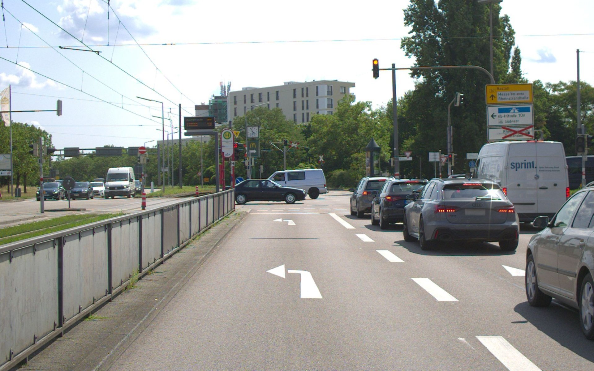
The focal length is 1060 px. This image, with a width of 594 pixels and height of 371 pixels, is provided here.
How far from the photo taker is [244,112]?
47941 mm

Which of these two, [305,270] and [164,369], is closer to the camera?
[164,369]

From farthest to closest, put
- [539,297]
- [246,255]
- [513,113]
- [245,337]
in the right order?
[513,113] → [246,255] → [539,297] → [245,337]

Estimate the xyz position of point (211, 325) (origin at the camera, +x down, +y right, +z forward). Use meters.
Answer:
(1.43, -0.83, 10.58)

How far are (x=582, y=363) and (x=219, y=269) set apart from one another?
342 inches

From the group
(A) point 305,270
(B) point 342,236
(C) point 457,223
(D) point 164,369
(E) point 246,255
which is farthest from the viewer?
(B) point 342,236

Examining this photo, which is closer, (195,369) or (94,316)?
(195,369)

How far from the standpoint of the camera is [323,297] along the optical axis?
13152 millimetres

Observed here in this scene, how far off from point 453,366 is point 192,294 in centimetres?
539

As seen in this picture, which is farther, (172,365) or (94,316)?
(94,316)

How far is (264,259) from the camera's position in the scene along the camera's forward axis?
61.0 feet

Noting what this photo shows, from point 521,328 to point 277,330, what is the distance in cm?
245

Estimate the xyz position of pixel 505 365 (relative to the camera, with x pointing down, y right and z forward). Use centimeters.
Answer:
(147, 169, 850)

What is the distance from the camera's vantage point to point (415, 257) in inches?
745

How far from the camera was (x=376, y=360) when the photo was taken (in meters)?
8.77

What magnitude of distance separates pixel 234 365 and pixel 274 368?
344 mm

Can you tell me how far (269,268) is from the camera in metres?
16.9

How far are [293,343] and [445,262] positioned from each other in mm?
9047

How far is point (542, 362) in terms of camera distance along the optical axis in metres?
8.70

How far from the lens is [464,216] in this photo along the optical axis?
68.1 feet

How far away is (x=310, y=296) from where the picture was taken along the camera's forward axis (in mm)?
13193

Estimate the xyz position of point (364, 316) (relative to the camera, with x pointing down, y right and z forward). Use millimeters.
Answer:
(1448, 759, 11500)

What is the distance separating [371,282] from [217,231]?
35.7 feet
